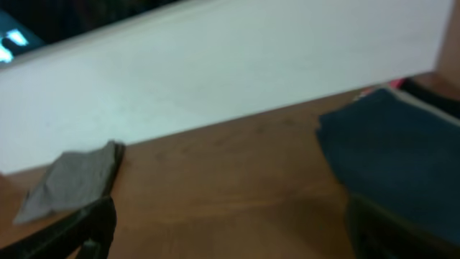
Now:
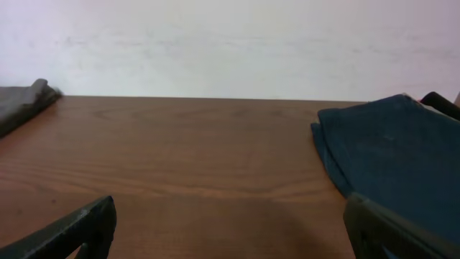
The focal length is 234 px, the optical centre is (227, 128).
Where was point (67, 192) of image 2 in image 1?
[173, 222]
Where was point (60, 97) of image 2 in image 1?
[124, 148]
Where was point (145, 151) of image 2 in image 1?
[206, 181]
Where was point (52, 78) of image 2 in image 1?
[114, 135]
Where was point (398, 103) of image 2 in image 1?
[378, 98]
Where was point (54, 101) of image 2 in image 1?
[123, 153]
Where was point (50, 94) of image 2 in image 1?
[119, 149]
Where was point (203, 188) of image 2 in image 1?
[253, 200]
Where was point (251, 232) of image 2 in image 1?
[290, 223]
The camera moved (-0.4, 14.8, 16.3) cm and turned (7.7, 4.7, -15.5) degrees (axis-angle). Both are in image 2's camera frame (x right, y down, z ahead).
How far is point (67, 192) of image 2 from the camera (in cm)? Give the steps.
Match in image 1: (173, 222)
Lens distortion: small
Without the rotation = (173, 222) rotated by (-7.7, -4.7, 15.5) degrees = (118, 241)
Shift in x = 118 - 67 = 51 px
Pixels from centre = 118 - 227 = -109 px
Depth = (focal length * move right - pixels from centre * move ahead) / shift = (234 * (-0.4) - (-109) * 16.3) / 51 = (-93.6 - (-1776.7)) / 51 = 1683.1 / 51 = 33.0 cm
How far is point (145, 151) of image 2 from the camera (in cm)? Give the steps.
Match in image 1: (206, 181)
Lens distortion: small
Without the rotation = (206, 181) rotated by (-7.7, -4.7, 15.5) degrees = (167, 205)
Shift in y = 205 - 151 = 54 px
Pixels from centre = 205 - 128 = 77 px
Depth = (focal length * move down - pixels from centre * move ahead) / shift = (234 * 14.8 - 77 * 16.3) / 54 = (3463.2 - 1255.1) / 54 = 2208.1 / 54 = 40.9 cm
